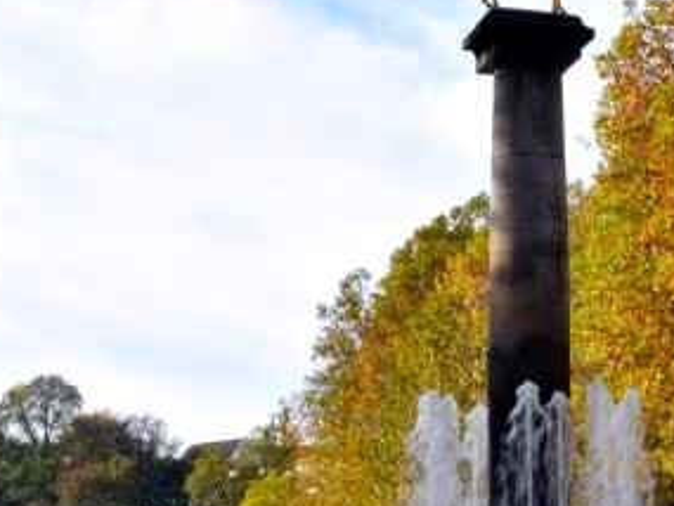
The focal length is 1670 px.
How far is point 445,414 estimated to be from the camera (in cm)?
2010

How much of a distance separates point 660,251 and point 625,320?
1.57m

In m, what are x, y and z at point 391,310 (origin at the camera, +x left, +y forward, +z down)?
(-1.84, 55.84, 1.95)

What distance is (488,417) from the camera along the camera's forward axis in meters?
17.1

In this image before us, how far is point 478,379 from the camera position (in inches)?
1856

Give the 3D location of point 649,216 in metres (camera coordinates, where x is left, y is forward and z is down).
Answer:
(-6.31, 33.41, -0.74)

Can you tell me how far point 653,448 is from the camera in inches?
1508

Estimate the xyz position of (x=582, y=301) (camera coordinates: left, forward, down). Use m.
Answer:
(-5.71, 38.42, 1.12)

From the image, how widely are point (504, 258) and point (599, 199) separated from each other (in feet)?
71.4

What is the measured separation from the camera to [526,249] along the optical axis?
17174 mm

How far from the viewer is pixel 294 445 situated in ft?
244

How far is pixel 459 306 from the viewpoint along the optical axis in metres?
48.7

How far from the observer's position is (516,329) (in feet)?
56.1

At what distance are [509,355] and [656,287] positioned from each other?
15.6 metres

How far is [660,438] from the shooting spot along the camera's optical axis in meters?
35.1

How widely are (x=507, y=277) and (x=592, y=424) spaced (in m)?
6.54
